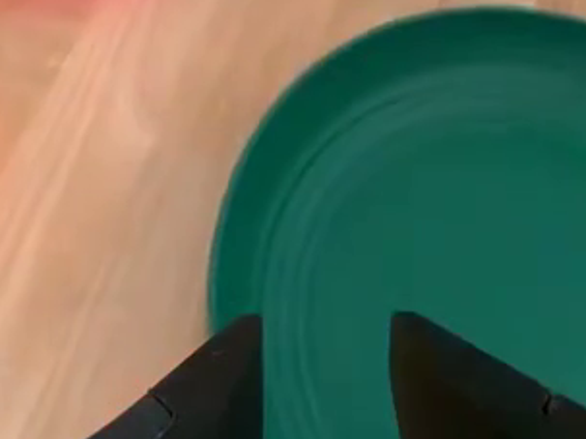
The camera is separated from point (534, 343) by 23.1 cm.
The camera is separated from point (147, 308) by 21.2 cm.
The camera is separated from point (182, 374) by 7.8 cm.
The camera is separated from point (370, 424) by 20.7 cm.
The camera is separated from point (546, 47) by 27.2 cm.
